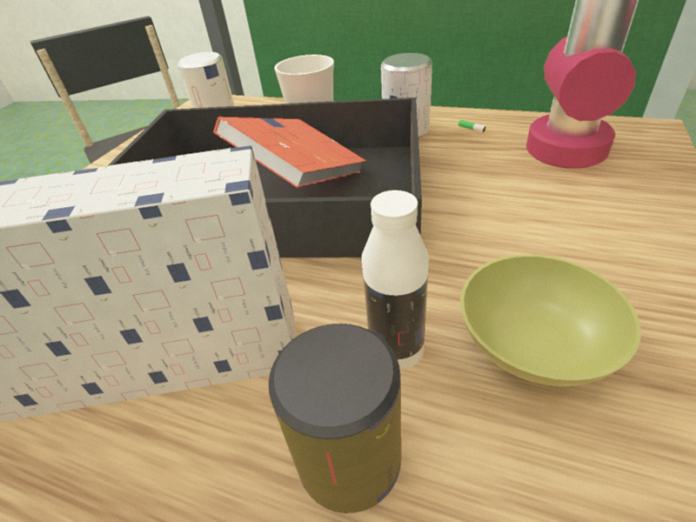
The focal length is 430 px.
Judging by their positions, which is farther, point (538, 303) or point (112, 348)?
point (538, 303)

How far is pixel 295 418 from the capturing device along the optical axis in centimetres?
22.0

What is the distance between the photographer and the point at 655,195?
0.516 m

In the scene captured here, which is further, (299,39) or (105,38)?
(105,38)

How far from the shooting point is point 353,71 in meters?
1.047

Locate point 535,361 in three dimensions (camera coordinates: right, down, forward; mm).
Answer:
(154, 82, 354)

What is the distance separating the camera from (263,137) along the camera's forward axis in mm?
485

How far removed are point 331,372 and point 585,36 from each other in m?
0.498

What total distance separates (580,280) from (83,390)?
42.7cm

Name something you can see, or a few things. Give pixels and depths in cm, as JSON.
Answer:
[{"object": "bowl", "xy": [549, 319], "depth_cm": 38.5}, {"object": "can", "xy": [205, 80], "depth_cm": 72.0}, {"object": "book", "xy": [291, 149], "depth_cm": 49.4}]

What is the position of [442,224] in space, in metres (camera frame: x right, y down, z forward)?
(0.111, -0.043, 0.508)

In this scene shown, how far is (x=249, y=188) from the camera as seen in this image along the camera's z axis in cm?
25.5

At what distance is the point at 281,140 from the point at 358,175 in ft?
0.452

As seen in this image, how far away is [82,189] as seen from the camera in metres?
0.271

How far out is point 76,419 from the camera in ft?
1.163

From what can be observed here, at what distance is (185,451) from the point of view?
1.069ft

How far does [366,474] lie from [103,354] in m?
0.215

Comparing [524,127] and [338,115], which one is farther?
[524,127]
